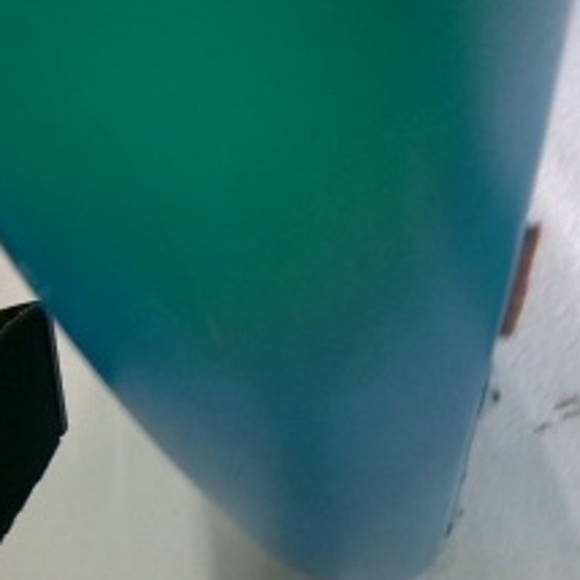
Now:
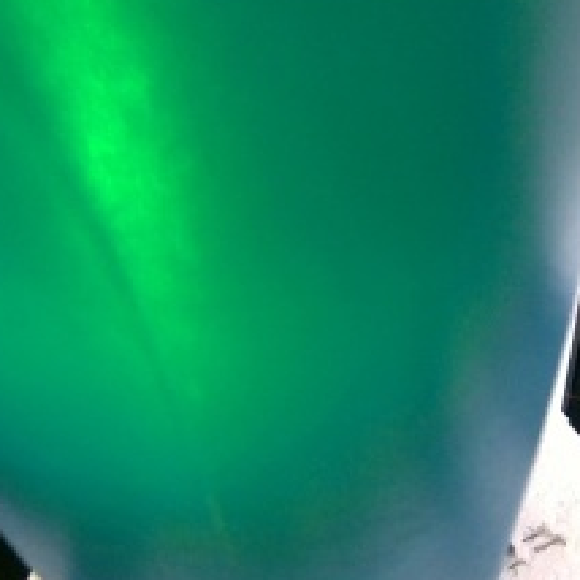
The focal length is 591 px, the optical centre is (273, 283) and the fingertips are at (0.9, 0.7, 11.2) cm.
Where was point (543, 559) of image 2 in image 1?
[571, 424]
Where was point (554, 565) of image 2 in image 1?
out of view
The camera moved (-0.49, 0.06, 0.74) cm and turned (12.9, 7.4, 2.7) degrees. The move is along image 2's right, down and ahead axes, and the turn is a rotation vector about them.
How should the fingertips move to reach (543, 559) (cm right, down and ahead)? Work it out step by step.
In image 1: (571, 424)
Lens distortion: small
With the camera's turn undone = (571, 424) rotated by (-12.9, -7.4, -2.7) degrees = (509, 549)
Parallax in x = 509 - 543 = -34 px
Pixels from centre = 509 - 273 = 236 px
Depth = (focal length · move right - pixels from centre · move ahead) / parallax = (591 · (-0.49) - 236 · 0.74) / (-34) = (-289.59 - 174.64) / (-34) = -464.23 / (-34) = 13.7 cm
Right of the camera = (x - centre x) · depth / focal length = (543 - 273) · 13.7 / 591 = 6.3 cm
Down from the camera = (y - centre y) · depth / focal length = (559 - 283) · 13.7 / 591 = 6.4 cm
From the fingertips = (right, down, depth) - fingertips = (6.3, 6.4, 13.7) - (0.9, 0.7, 11.2) = (5.4, 5.7, 2.5) cm
Between the fingers? no
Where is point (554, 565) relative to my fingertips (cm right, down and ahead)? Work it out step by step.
In image 1: out of view, so can't triangulate
Depth ≈ 13.7 cm
Right of the camera = (x - centre x) · depth / focal length = (554 - 273) · 13.7 / 591 = 6.5 cm
Down from the camera = (y - centre y) · depth / focal length = (565 - 283) · 13.7 / 591 = 6.5 cm
From the fingertips = (right, down, depth) - fingertips = (6.5, 6.5, 13.7) - (0.9, 0.7, 11.2) = (5.6, 5.8, 2.5) cm
Between the fingers? no
